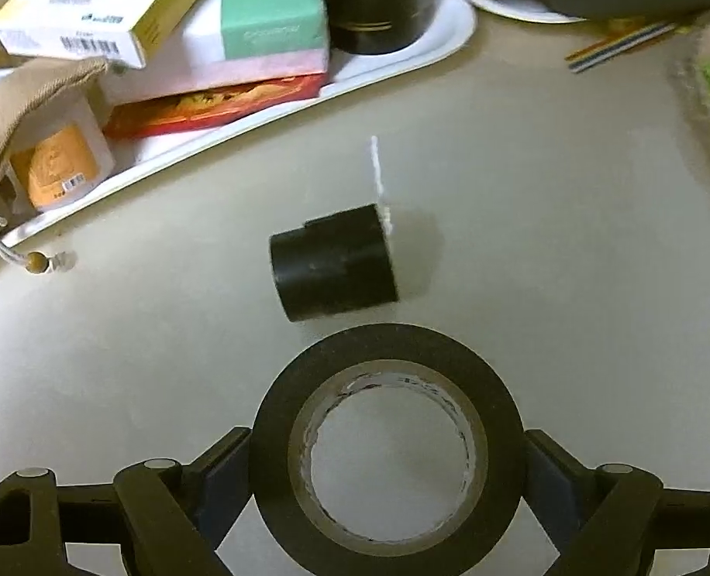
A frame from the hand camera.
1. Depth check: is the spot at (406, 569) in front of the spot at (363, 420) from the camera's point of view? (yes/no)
yes
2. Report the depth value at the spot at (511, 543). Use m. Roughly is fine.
0.20 m
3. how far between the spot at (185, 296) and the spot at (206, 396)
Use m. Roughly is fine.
0.05 m
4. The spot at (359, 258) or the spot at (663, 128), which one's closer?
the spot at (359, 258)
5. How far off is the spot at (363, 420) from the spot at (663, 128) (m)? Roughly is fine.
0.24 m
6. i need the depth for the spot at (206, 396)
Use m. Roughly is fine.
0.24 m
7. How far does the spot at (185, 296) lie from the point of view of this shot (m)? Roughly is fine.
0.27 m
